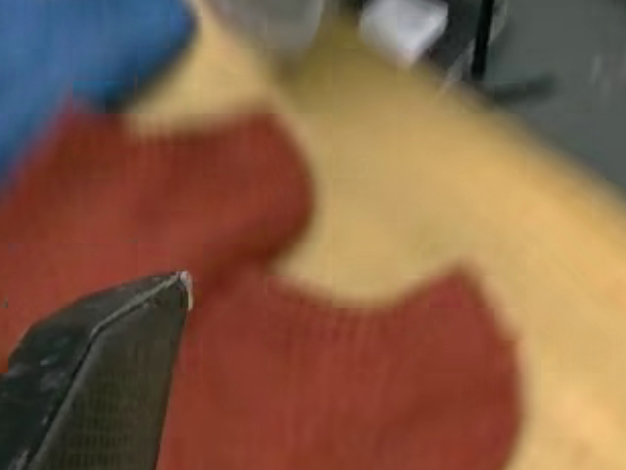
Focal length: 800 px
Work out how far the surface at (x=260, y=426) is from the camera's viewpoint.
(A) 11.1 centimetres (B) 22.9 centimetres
B
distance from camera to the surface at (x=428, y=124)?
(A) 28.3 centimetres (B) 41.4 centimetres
A
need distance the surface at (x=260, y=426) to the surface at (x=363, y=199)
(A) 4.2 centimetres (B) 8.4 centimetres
B
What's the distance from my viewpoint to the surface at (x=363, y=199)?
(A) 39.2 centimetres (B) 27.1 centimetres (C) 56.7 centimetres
B
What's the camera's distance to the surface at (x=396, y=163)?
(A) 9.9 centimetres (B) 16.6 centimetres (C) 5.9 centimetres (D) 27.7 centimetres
D
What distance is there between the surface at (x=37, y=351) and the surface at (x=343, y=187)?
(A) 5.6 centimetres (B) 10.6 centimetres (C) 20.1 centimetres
C
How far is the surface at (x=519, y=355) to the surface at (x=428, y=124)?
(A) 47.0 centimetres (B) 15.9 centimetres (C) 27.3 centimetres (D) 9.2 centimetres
D
